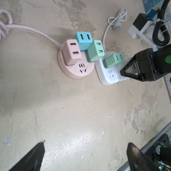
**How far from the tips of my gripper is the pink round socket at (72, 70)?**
16.9 cm

